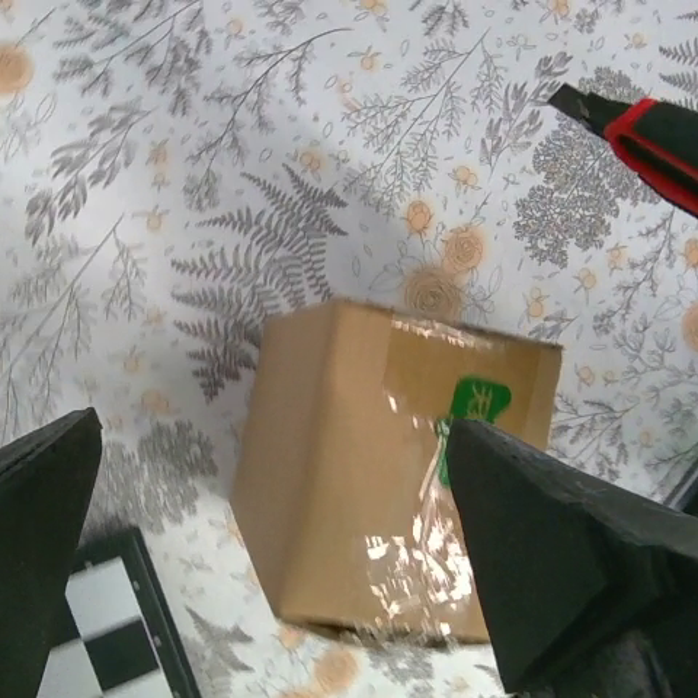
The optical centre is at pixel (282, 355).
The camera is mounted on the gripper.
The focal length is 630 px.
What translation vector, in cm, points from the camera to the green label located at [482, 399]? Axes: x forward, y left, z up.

(23.2, -7.4, -1.6)

